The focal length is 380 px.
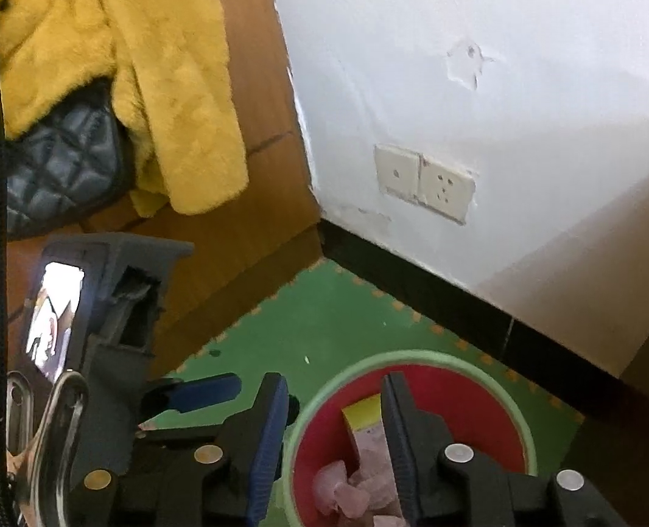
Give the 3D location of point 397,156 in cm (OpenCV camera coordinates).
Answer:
(11.2, -16.7, 56.6)

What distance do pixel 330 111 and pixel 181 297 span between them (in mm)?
424

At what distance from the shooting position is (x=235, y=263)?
715 mm

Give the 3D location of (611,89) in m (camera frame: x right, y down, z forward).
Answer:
(0.279, -0.179, 0.263)

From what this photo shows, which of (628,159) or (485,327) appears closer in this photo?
(628,159)

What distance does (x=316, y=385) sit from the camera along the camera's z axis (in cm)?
65.1

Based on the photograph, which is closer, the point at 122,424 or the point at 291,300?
the point at 122,424

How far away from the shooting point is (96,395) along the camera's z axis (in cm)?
10.5

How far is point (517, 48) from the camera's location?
32.1cm

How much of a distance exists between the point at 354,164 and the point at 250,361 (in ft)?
1.389

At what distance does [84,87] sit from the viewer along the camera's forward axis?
0.320m

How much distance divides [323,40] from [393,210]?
31.4 centimetres

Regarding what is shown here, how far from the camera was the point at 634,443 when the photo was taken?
230 millimetres

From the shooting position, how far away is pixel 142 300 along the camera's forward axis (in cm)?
12.5

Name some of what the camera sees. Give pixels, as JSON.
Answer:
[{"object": "shiny metal clip", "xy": [44, 486]}]

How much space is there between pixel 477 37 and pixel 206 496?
463 mm

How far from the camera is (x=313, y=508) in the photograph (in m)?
0.349
